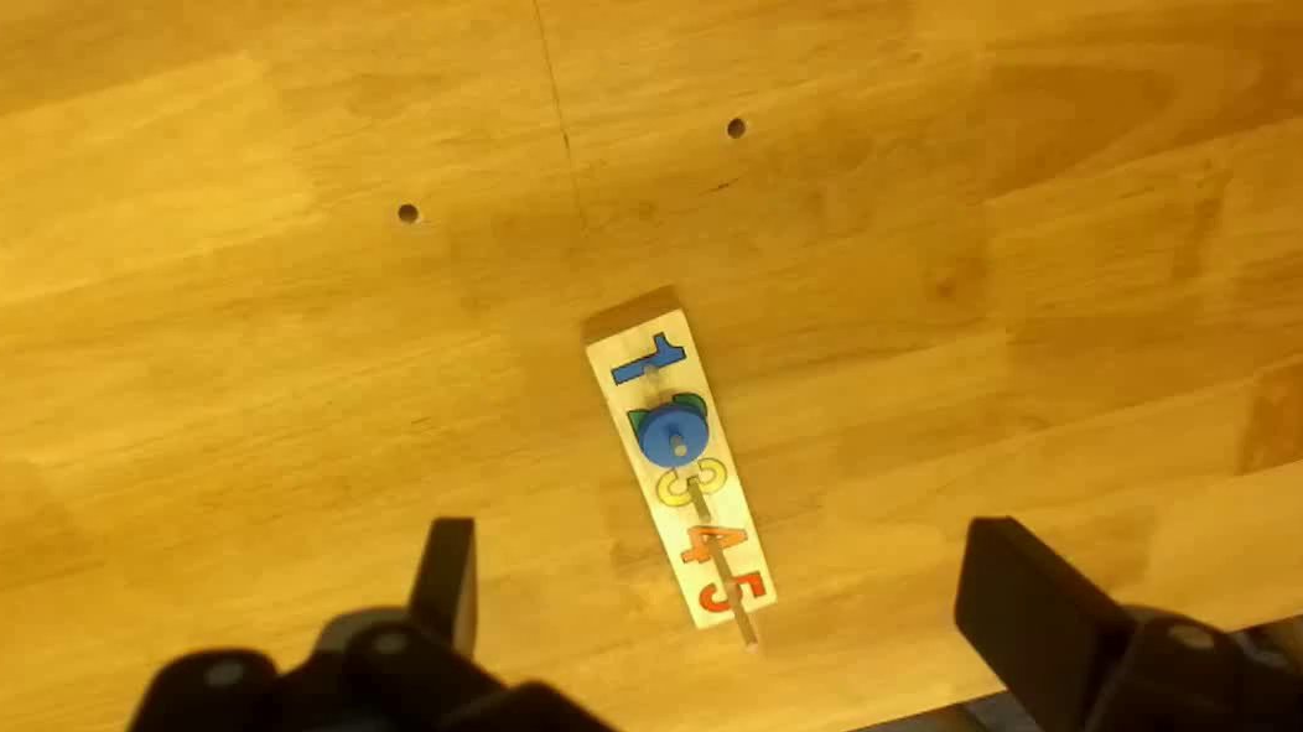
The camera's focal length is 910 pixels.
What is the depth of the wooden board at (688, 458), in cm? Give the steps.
Real span ≈ 5.6 cm
Endpoints: (634, 478), (729, 444)
Span in the image = √((729 − 634)² + (478 − 444)²) = 101 px
Depth = focal length × real span ÷ span in the image = 910 × 5.6 ÷ 101 = 50.5 cm
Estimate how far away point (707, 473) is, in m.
0.517
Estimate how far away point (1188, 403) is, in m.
0.538
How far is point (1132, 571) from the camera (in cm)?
60.8
